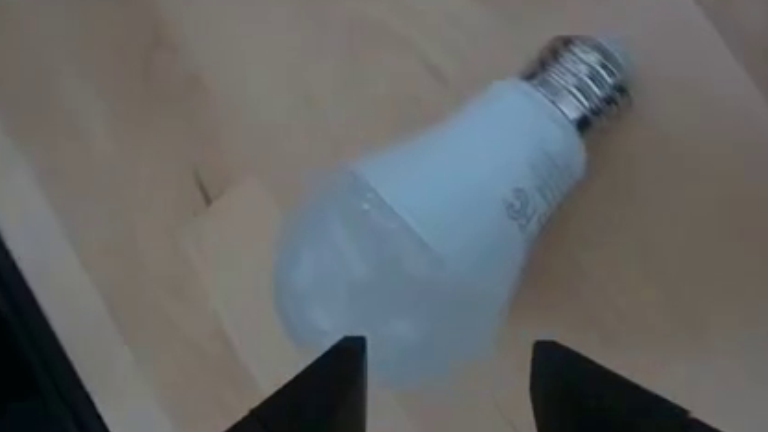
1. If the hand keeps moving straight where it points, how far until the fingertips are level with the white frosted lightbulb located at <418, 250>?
approx. 2 cm
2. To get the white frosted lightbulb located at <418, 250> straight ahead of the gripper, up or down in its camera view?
up
